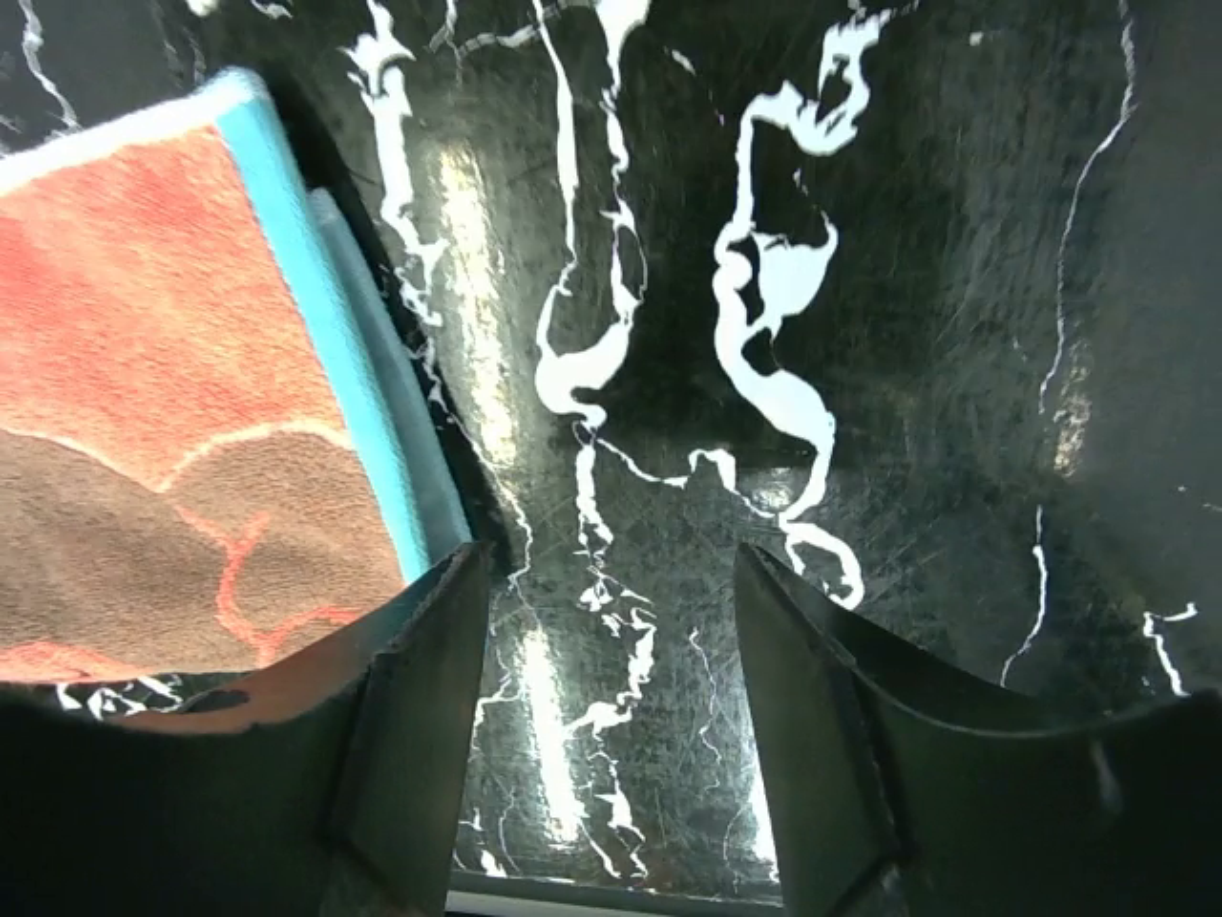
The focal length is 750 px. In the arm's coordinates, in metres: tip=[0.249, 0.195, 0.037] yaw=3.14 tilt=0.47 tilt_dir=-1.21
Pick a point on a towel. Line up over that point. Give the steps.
Towel: pixel (226, 482)
Spot straight below the gripper: (633, 498)
Error right in the picture ≈ -0.097 m
Error up in the picture ≈ 0.003 m
Picture right, in the arm's axes = (cos(yaw), sin(yaw)) = (cos(3.14), sin(3.14)) = (-1.000, 0.002)
Picture up, in the arm's axes = (-sin(yaw), cos(yaw)) = (-0.002, -1.000)
Move = error right · picture right + error up · picture up = -0.097 · (-1.000, 0.002) + 0.003 · (-0.002, -1.000) = (0.097, -0.003) m
Goal = tip + move = (0.249, 0.195) + (0.097, -0.003) = (0.346, 0.192) m
Distance to move = √(0.097² + (-0.003)²) = 0.097 m
Lined up already (within 0.02 m)? 0.097 ≥ 0.02, so no
